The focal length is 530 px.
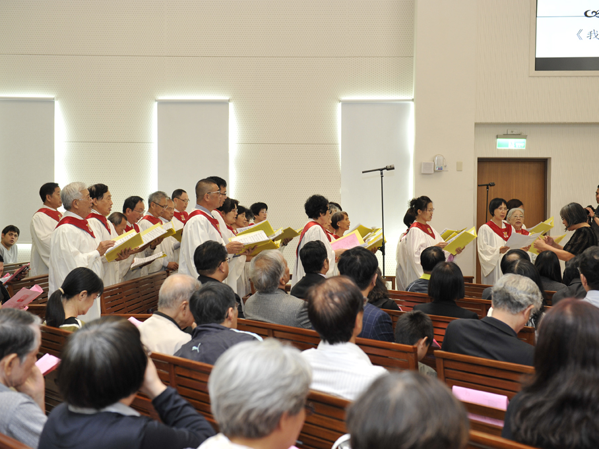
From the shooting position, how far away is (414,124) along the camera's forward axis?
7.40 m

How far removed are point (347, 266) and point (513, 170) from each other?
560 cm

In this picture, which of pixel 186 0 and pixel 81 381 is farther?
pixel 186 0

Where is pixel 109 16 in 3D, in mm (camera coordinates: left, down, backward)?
(2720, -2983, -7707)

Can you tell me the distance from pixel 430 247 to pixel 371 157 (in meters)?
3.85

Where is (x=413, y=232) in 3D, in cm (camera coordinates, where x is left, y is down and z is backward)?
(-128, 9, -595)

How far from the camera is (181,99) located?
303 inches

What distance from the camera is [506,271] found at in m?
3.78

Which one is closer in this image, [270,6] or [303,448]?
[303,448]

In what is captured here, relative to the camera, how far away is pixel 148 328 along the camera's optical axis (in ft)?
8.17

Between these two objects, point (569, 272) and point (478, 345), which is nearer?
point (478, 345)

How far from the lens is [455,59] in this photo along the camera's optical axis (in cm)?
720

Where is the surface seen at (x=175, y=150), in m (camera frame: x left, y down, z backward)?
(1.77, -1.06, -7.71)

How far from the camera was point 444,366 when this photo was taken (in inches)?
78.8

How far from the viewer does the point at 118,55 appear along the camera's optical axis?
772 cm

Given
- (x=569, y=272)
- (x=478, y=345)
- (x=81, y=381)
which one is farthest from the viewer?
(x=569, y=272)

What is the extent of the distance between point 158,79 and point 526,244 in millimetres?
5448

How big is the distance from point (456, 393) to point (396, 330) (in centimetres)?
72

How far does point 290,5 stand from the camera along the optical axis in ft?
25.1

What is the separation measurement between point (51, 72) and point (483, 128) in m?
6.20

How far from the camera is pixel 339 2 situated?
300 inches

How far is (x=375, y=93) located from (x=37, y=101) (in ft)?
15.9

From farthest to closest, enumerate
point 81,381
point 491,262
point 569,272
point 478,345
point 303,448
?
point 491,262, point 569,272, point 478,345, point 303,448, point 81,381
